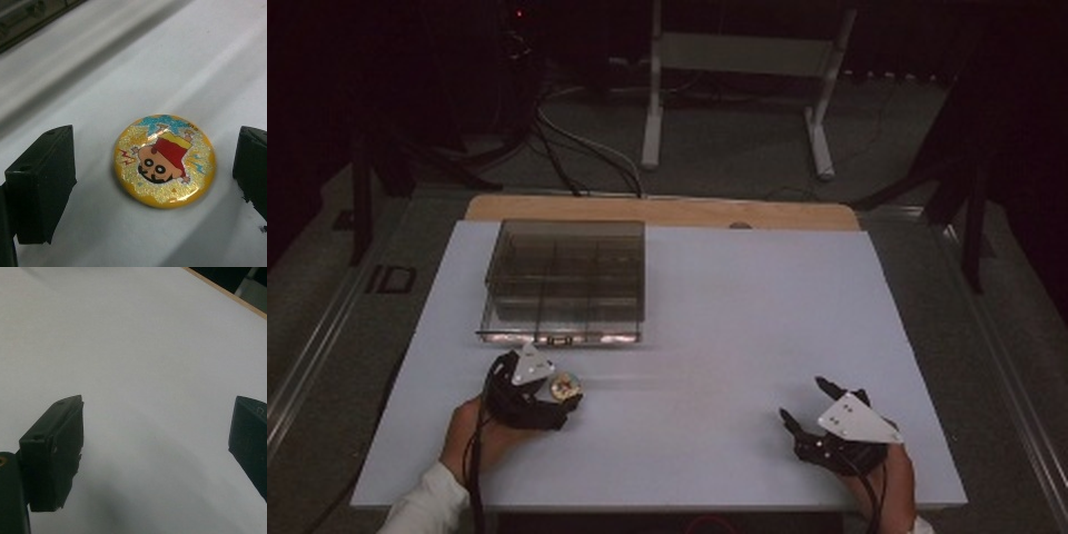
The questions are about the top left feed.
Between pixel <106, 111> and the round badge seen at <165, 160>, what's closest to the camera? The round badge seen at <165, 160>.
Can you tell how far pixel <201, 237> is from the camera? Roughly 9.5 centimeters.
The round badge seen at <165, 160> and pixel <196, 30>: distance? Roughly 9.2 centimeters.
I want to know how far pixel <69, 97> is from the camera. Roughly 13.0 centimeters.
